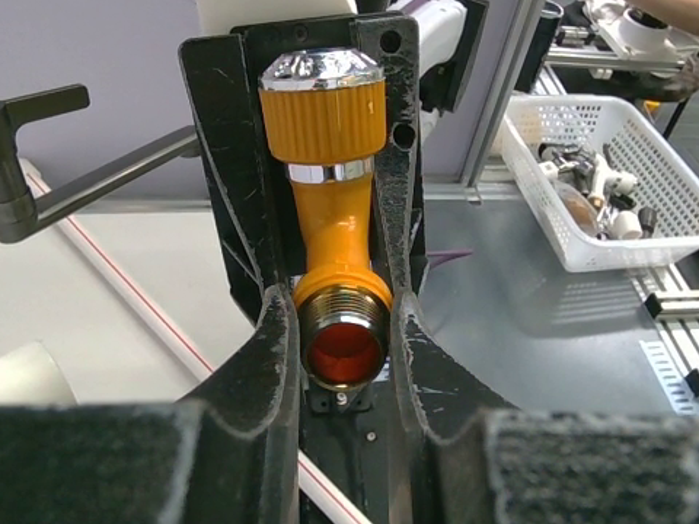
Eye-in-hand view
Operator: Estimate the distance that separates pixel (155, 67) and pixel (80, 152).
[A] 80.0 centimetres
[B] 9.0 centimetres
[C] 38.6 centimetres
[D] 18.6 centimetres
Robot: D
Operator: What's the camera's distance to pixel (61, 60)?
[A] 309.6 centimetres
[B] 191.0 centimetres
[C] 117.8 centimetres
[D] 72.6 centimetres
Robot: D
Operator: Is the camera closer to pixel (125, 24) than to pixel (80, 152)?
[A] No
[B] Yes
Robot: B
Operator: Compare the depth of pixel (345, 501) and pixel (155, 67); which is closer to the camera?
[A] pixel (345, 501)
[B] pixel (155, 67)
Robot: A
